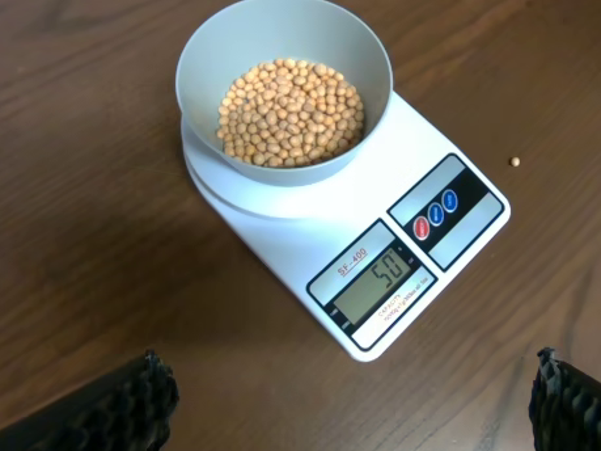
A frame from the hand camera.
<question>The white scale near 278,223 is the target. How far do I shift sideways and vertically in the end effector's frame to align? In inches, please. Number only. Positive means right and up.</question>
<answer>-2.0, -1.6</answer>
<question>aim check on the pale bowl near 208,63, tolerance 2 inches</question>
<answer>Nope</answer>
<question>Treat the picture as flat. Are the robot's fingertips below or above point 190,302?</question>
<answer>Below</answer>
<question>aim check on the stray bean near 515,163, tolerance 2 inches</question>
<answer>Nope</answer>
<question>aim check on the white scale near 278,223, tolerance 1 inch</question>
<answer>Nope</answer>
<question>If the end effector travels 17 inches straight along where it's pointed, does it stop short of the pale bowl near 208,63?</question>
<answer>Nope</answer>
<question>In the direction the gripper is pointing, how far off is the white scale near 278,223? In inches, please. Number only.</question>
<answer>6.9</answer>
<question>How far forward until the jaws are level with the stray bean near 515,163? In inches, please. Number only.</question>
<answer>9.7</answer>
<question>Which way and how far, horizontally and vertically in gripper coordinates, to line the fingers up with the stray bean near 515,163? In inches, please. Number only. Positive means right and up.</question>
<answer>4.8, -0.9</answer>
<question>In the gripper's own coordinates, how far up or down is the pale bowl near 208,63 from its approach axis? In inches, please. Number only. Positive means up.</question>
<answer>2.1</answer>
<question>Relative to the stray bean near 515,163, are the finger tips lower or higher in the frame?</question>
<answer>Lower</answer>
